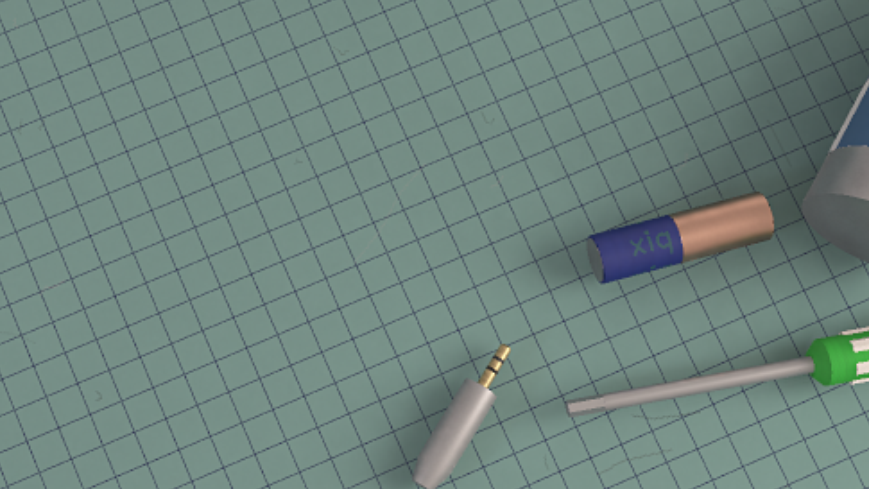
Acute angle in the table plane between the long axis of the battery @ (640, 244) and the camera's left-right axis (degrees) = 16
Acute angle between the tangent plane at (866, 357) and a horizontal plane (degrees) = 8
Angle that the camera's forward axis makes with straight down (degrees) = 14
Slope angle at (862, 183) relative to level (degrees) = 40
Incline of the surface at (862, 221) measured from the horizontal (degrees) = 90
